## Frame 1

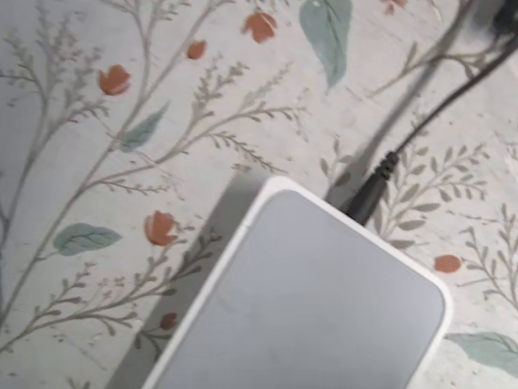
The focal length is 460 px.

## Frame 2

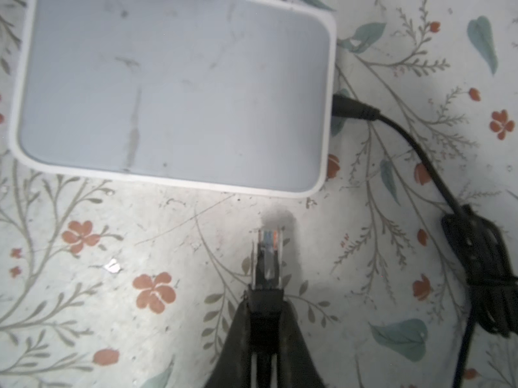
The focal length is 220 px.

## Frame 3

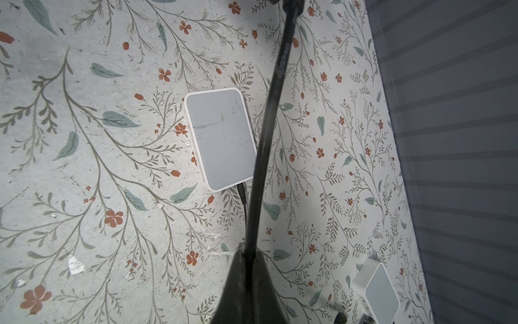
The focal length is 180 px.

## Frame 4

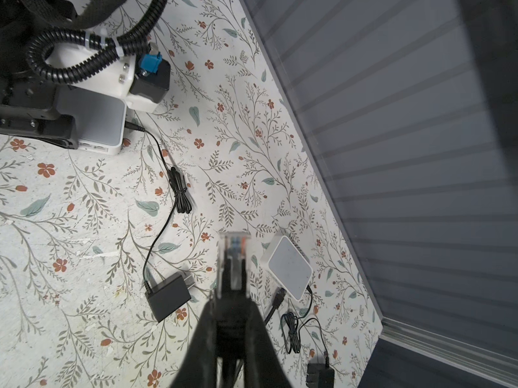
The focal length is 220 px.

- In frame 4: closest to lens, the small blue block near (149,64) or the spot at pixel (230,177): small blue block near (149,64)
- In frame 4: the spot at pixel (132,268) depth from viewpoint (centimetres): 27.0
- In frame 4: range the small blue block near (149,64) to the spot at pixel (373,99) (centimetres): 38.8
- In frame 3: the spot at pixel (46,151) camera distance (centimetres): 15.6
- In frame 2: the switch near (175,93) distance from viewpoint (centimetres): 7.7
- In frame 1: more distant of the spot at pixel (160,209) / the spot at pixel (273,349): spot at pixel (160,209)
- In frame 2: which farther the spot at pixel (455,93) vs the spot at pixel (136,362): spot at pixel (455,93)
